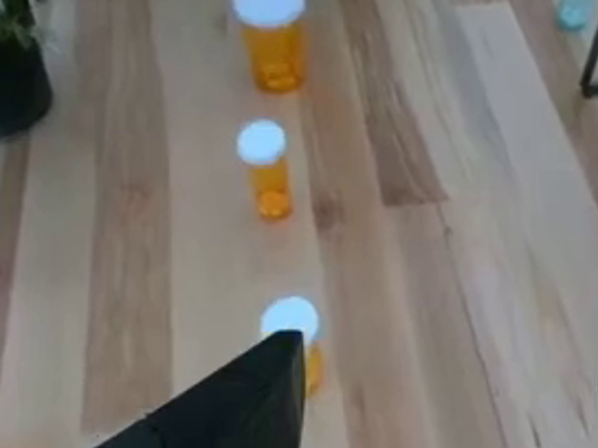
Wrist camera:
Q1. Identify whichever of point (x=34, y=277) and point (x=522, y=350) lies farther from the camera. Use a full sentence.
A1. Between point (x=34, y=277) and point (x=522, y=350), the greater distance from the camera belongs to point (x=34, y=277).

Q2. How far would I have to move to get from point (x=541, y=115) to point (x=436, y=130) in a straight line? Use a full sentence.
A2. Going straight from point (x=541, y=115) to point (x=436, y=130) covers 7.5 cm.

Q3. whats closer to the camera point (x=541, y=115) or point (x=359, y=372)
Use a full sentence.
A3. Of point (x=359, y=372) and point (x=541, y=115), the one nearer the lens is point (x=359, y=372).

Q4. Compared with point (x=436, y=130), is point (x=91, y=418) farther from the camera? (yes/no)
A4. No.

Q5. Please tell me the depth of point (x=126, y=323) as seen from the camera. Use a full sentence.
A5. The distance from the camera to point (x=126, y=323) is 41.0 cm.

